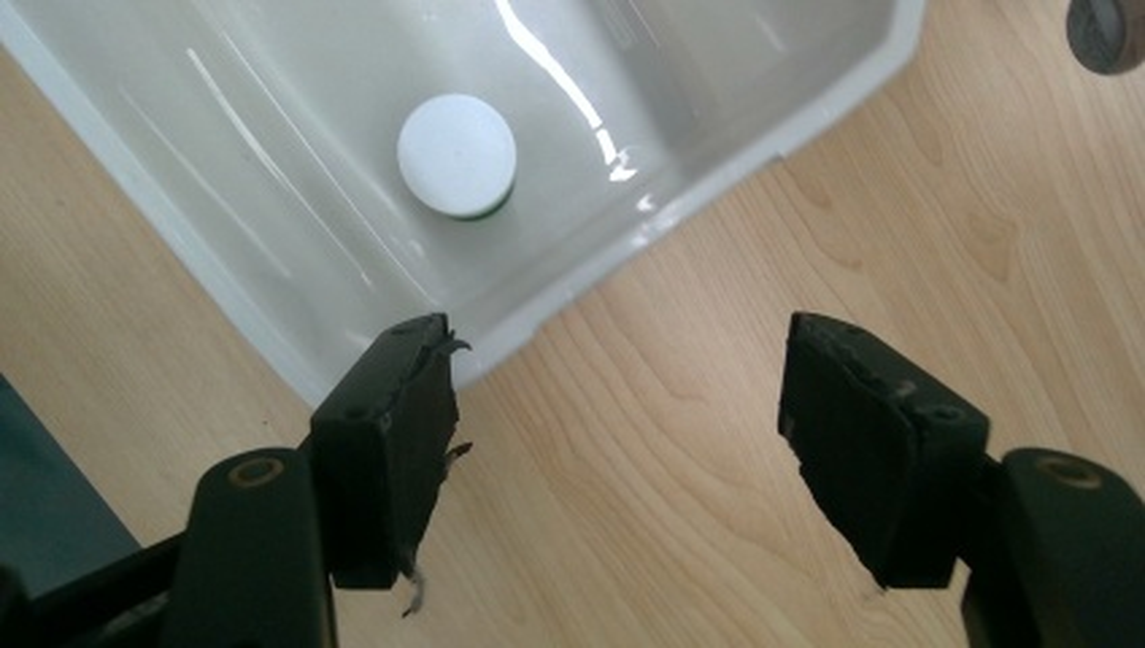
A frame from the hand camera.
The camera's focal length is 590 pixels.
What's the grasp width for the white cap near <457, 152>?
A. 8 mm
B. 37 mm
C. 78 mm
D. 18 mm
B

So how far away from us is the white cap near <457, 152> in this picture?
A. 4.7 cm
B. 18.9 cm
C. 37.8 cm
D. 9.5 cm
B

